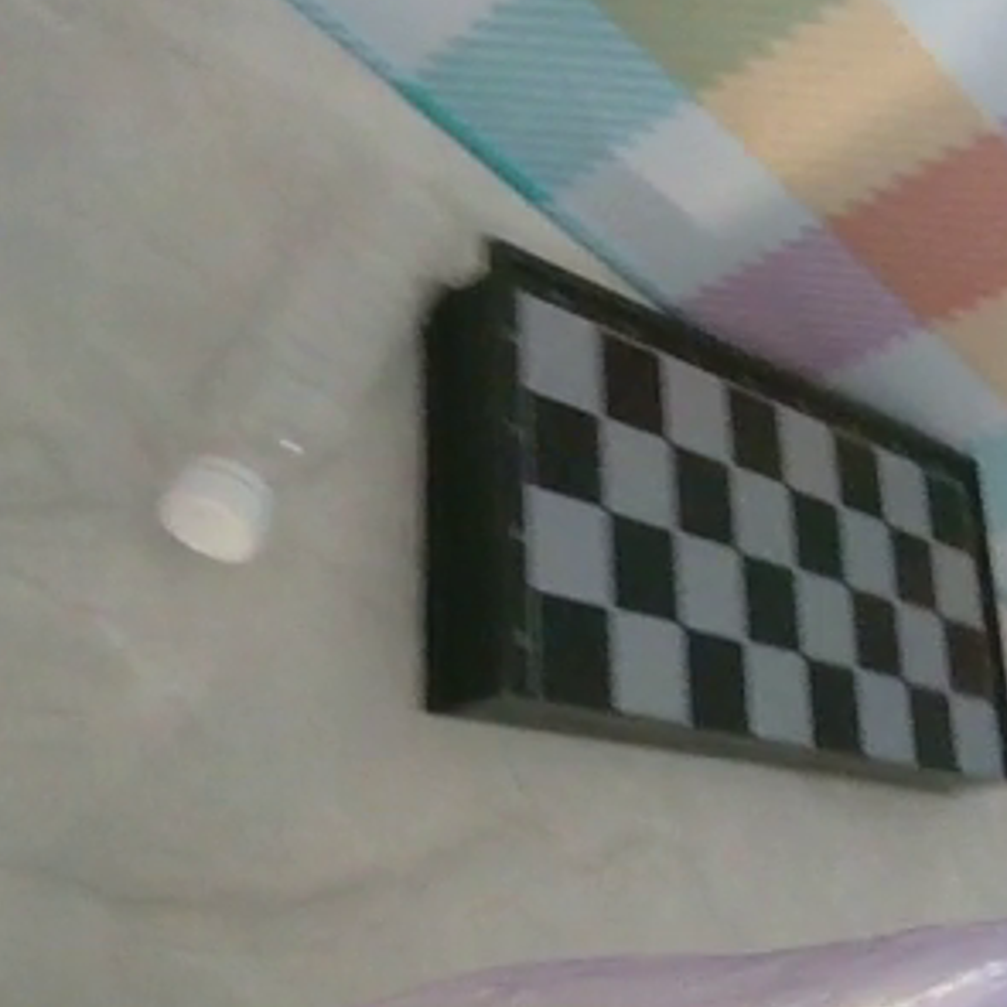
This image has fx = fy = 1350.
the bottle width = 5.0 cm
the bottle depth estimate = 48.6 cm
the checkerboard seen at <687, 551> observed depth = 54.9 cm
